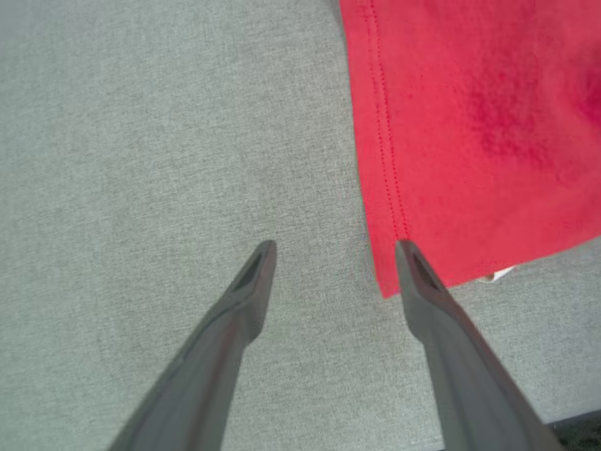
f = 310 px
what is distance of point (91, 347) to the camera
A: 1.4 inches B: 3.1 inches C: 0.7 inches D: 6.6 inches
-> D
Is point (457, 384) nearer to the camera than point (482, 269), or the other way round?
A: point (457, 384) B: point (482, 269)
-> A
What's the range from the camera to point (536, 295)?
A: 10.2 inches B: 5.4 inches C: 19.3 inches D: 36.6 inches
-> B
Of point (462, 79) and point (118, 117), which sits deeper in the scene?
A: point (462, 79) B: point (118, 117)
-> B
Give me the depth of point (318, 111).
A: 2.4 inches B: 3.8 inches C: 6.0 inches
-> C
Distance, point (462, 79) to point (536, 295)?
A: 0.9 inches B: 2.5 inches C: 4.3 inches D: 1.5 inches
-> C
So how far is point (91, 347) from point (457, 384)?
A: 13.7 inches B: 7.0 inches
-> B
